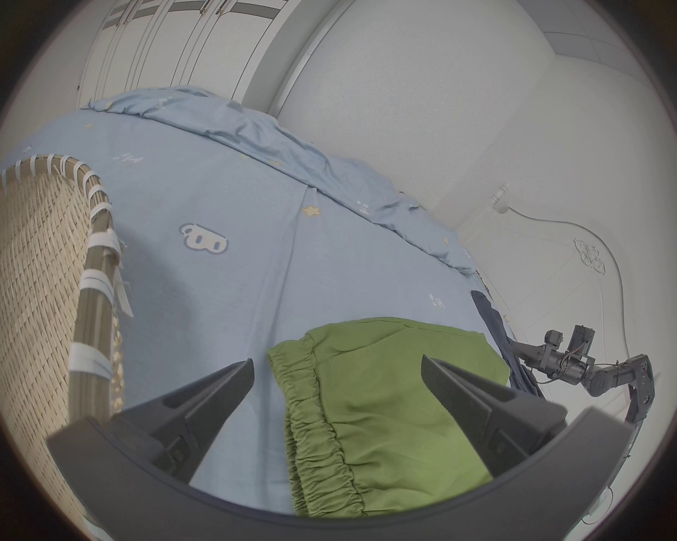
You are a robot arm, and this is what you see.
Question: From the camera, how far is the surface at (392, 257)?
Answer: Approximately 36.5 cm.

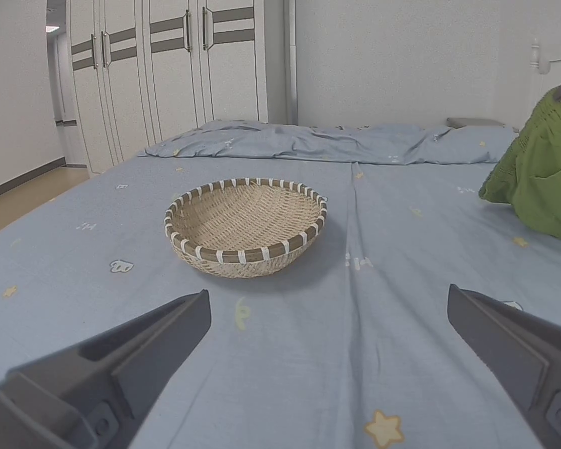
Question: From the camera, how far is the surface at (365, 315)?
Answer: Approximately 32.3 cm.

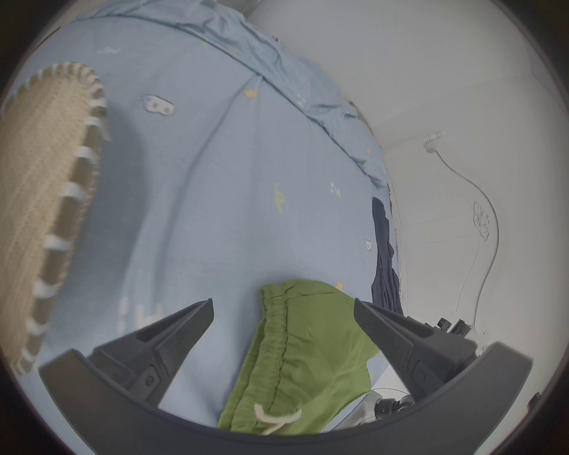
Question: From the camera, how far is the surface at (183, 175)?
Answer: Approximately 14.8 cm.

